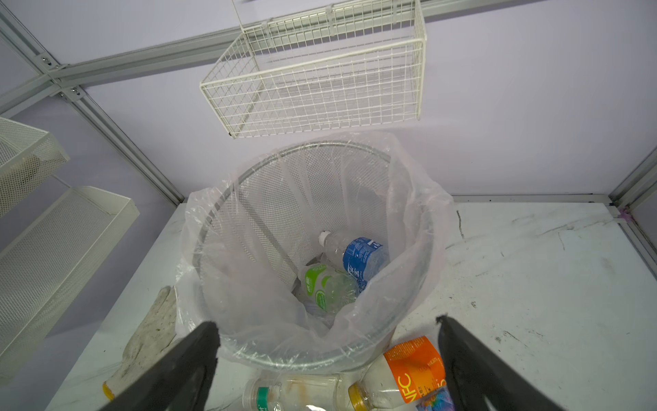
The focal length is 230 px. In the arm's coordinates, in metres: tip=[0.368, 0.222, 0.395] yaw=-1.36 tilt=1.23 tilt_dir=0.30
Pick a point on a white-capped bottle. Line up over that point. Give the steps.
White-capped bottle: pixel (354, 253)
Where the gripper would land: (376, 400)
Error right in the picture ≈ -0.002 m
Error up in the picture ≈ 0.167 m
Picture right, in the arm's axes = (cos(yaw), sin(yaw)) = (cos(-1.36), sin(-1.36)) = (0.209, -0.978)
Picture up, in the arm's axes = (-sin(yaw), cos(yaw)) = (0.978, 0.209)
Move = error right × picture right + error up × picture up = -0.002 × (0.209, -0.978) + 0.167 × (0.978, 0.209) = (0.163, 0.037) m
New position = tip + move = (0.368, 0.222) + (0.163, 0.037) = (0.531, 0.259) m
Length of the move = √(0.163² + 0.037²) = 0.167 m
Lined up already (within 0.02 m)? 0.167 ≥ 0.02, so no
